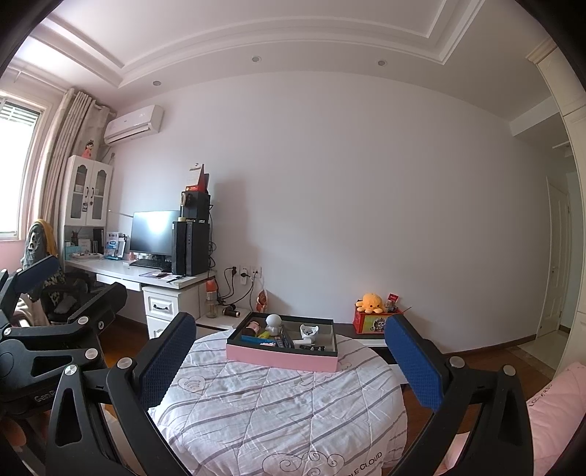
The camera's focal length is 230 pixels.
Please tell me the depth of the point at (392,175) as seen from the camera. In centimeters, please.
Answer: ~157.2 cm
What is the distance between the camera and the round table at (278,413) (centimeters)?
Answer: ~33.6 cm
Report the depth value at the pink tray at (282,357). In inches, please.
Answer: ~19.9 in
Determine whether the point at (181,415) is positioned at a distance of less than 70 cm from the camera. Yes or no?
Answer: Yes
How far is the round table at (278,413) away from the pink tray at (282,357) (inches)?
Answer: ~6.9 in
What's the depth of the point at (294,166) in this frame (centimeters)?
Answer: ~165.0 cm
